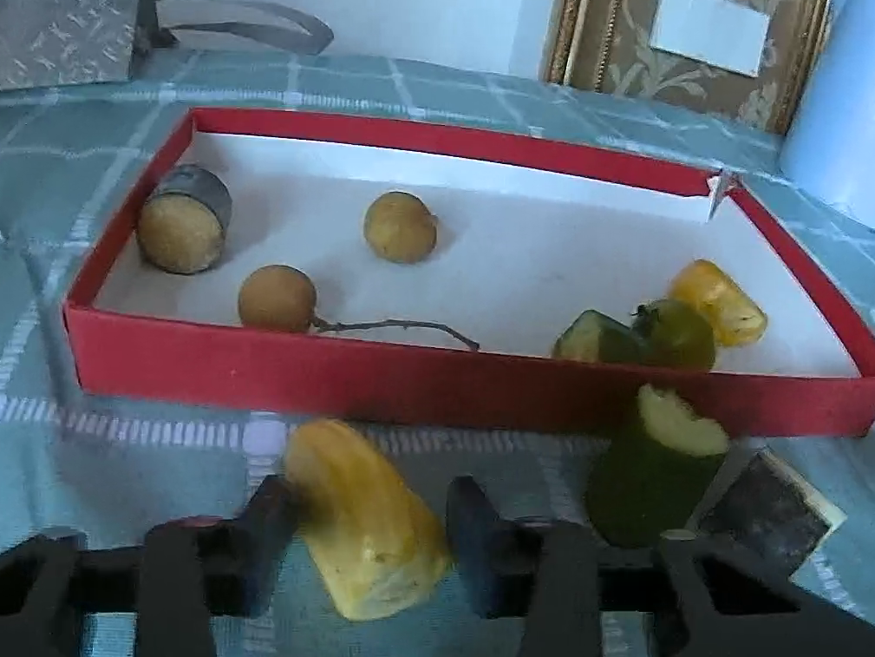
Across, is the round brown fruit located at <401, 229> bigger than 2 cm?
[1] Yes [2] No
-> [1] Yes
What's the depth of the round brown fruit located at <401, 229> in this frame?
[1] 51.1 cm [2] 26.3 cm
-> [2] 26.3 cm
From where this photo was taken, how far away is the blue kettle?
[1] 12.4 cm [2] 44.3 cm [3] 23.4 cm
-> [2] 44.3 cm
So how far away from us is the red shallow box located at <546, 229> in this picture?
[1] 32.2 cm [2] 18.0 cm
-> [1] 32.2 cm
